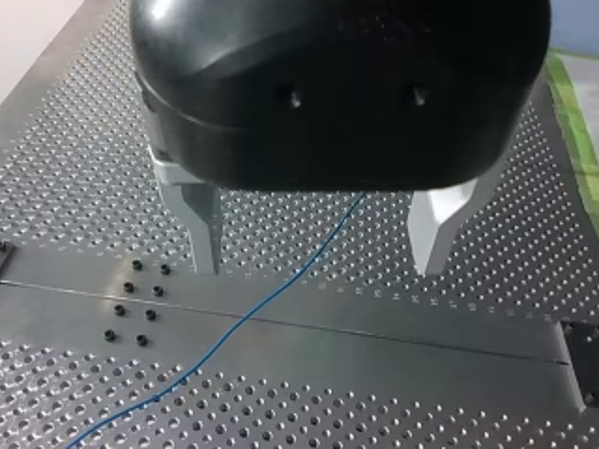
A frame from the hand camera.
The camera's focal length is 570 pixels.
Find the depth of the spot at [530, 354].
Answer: ~57.7 cm
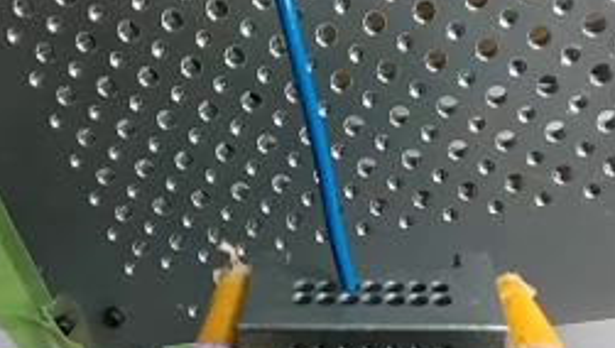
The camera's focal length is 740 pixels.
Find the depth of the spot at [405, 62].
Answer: ~28.4 cm
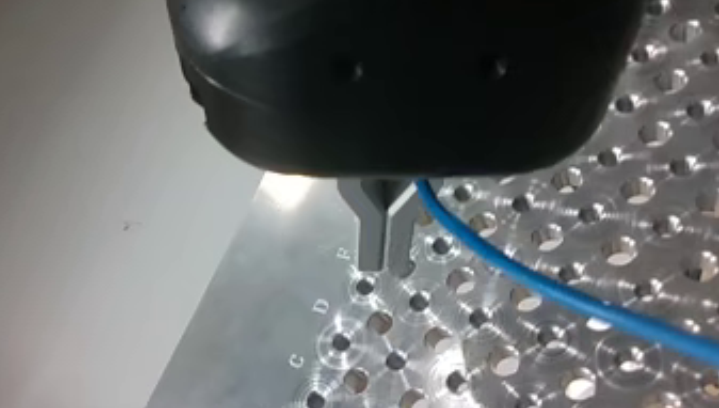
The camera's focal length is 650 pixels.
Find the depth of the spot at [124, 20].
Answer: ~172.4 cm
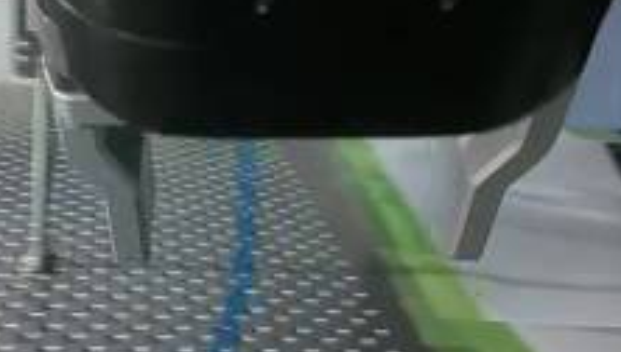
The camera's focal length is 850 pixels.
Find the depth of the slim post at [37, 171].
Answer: ~42.8 cm
